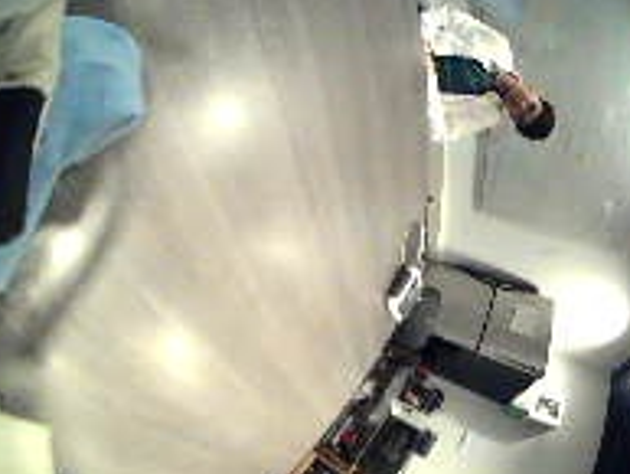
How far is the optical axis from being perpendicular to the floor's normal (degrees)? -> About 38°
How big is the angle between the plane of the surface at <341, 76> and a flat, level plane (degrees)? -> About 0°
